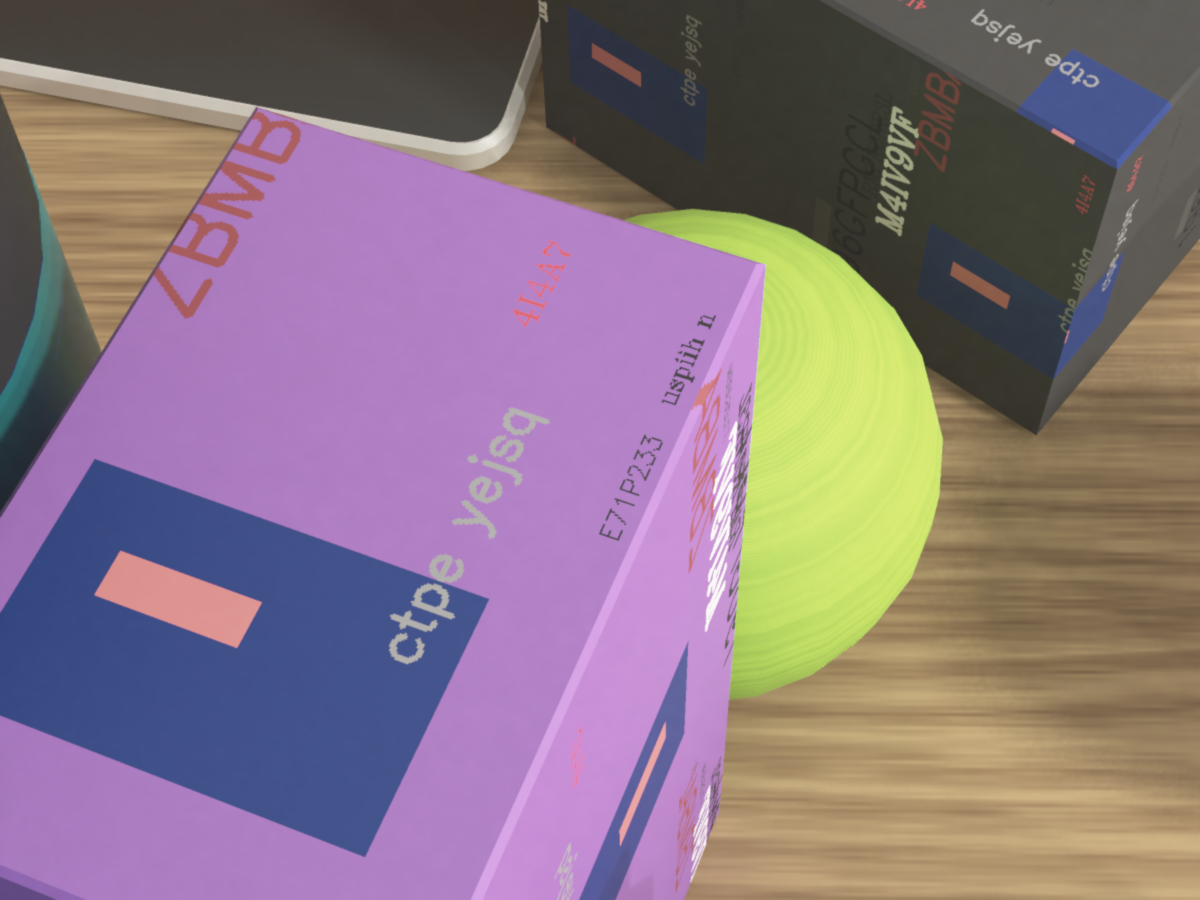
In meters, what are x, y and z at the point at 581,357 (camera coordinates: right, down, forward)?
(-0.002, -0.010, 0.217)

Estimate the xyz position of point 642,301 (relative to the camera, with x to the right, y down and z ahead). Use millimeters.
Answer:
(4, -16, 221)

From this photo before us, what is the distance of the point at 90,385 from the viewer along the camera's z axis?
216mm

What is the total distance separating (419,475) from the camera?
210 millimetres

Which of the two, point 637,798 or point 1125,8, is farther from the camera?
point 1125,8

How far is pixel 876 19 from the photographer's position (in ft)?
1.13

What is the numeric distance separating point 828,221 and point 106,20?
0.16 m

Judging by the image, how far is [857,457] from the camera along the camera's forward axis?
317 mm

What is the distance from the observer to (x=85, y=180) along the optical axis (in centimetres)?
43.1

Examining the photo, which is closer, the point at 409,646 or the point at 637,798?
the point at 409,646

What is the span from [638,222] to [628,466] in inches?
5.33

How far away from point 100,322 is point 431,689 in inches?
9.22

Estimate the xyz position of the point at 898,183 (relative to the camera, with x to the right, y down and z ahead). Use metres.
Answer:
(0.052, -0.047, 0.368)

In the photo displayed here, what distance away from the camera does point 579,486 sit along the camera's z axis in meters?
0.21

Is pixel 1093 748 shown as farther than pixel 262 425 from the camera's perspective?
Yes

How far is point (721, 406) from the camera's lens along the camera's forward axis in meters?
0.23

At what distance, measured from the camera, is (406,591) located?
203 mm

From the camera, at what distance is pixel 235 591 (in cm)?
20.4

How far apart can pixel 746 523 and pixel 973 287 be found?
87 millimetres

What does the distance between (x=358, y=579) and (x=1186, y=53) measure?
194mm

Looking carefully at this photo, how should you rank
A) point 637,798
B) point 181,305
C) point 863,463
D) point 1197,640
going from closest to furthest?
point 181,305 → point 637,798 → point 863,463 → point 1197,640

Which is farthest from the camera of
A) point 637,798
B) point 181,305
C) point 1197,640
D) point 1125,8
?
point 1197,640

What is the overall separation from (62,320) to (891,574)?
14.7cm
